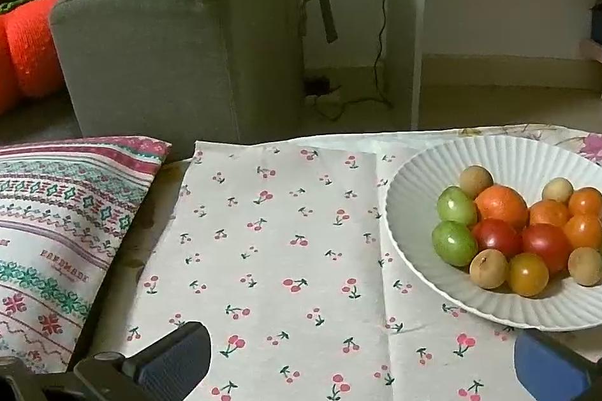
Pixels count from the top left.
Could you tell me whether the green fruit @ [456, 245] would fit into a gap 80 millimetres wide? -> yes
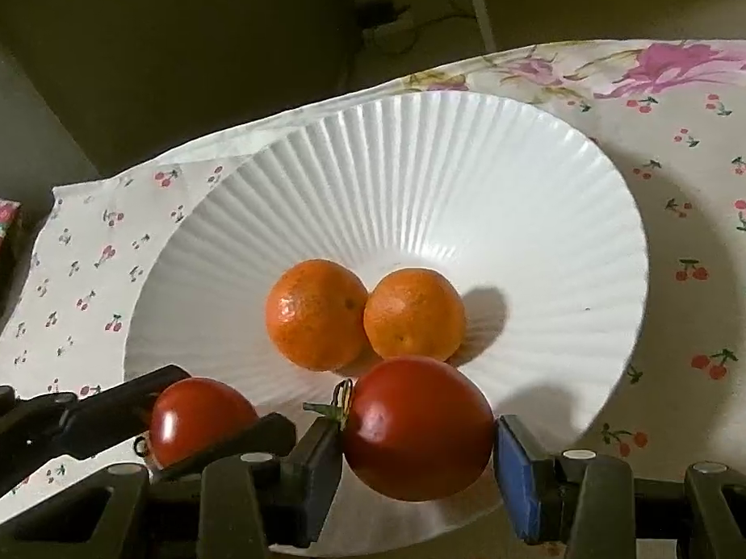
Could you tell me whether the orange fruit @ [315, 305] would fit into a gap 16 millimetres wide? -> no
